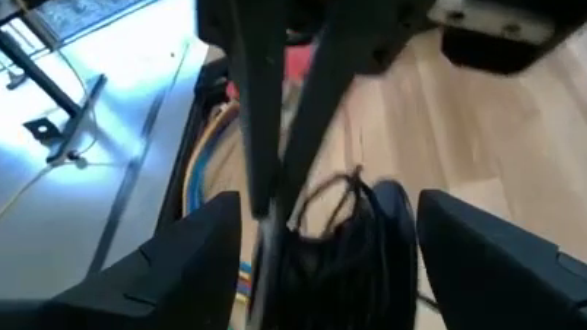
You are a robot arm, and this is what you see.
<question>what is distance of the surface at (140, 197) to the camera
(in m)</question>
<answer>2.036</answer>
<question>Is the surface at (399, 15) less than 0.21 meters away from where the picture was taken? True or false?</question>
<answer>True</answer>
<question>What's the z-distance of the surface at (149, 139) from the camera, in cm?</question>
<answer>233.3</answer>
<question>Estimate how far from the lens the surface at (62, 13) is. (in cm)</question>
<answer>338.4</answer>
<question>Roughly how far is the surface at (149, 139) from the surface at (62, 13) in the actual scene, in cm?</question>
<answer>176.2</answer>
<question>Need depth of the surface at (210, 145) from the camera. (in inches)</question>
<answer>22.4</answer>
